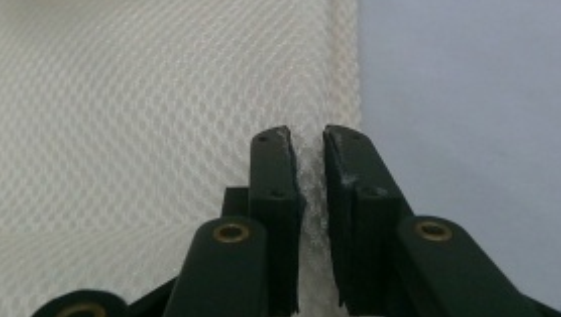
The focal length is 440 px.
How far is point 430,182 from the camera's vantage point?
0.505 ft

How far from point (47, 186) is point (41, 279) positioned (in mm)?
39

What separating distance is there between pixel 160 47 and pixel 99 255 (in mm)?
82

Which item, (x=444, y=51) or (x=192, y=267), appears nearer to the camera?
(x=192, y=267)

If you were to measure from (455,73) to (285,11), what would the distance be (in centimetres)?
7.0

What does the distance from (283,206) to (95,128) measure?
10.0cm

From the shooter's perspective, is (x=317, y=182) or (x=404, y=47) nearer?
(x=317, y=182)

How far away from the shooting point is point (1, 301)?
4.15 inches

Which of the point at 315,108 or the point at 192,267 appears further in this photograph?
the point at 315,108

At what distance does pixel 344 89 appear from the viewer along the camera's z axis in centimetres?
15.9

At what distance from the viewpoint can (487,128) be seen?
0.161 meters

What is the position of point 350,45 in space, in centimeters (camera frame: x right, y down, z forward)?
(2.7, -4.4, 17.0)

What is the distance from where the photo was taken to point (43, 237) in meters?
0.129

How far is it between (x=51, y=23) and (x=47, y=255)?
0.325 ft

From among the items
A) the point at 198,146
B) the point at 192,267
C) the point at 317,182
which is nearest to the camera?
the point at 192,267

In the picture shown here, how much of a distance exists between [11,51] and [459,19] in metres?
0.181

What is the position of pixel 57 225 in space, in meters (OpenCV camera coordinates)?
(-0.067, 0.020, 0.133)

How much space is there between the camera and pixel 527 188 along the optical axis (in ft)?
0.498

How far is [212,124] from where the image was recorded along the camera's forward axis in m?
0.145

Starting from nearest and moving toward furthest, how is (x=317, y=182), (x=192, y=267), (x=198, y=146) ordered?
(x=192, y=267), (x=317, y=182), (x=198, y=146)

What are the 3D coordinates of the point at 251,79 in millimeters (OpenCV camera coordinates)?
(-10, -27, 152)

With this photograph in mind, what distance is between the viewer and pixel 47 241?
0.418 ft

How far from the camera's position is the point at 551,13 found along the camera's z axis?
180 millimetres
